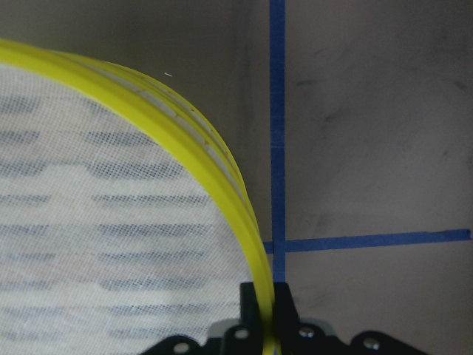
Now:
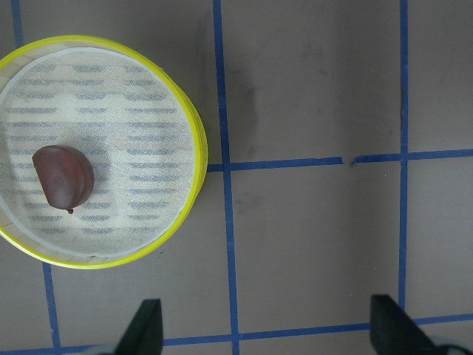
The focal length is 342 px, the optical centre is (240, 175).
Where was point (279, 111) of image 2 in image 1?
[378, 154]
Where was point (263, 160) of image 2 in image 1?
[342, 236]
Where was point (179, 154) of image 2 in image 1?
[216, 288]
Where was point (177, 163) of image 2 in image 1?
[209, 305]
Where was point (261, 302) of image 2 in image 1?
out of view
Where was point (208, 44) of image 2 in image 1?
[258, 29]
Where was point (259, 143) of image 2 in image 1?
[338, 209]
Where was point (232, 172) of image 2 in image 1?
[288, 255]
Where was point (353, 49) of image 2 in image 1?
out of view
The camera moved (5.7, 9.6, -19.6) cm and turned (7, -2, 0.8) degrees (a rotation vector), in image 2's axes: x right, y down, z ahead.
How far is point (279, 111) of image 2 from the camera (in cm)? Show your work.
Same point in image 1: (378, 154)
Lens distortion: small
Without the rotation = (378, 154) rotated by (-7, 2, -0.8) degrees = (392, 194)
Shift in x = 392 - 279 = 113 px
Pixels from centre = 392 - 240 = 152 px
Depth = (focal length × move right - pixels from centre × move ahead) / shift = (342 × 5.7 - 152 × (-19.6)) / 113 = (1949.4 - (-2979.2)) / 113 = 4928.6 / 113 = 43.6 cm
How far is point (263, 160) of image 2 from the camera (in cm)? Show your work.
Same point in image 1: (342, 236)
Lens distortion: small
Without the rotation = (342, 236) rotated by (-7, 2, -0.8) degrees = (360, 280)
Shift in y = 280 - 160 = 120 px
Pixels from centre = 280 - 175 = 105 px
Depth = (focal length × move down - pixels from centre × move ahead) / shift = (342 × 9.6 - 105 × (-19.6)) / 120 = (3283.2 - (-2058)) / 120 = 5341.2 / 120 = 44.5 cm
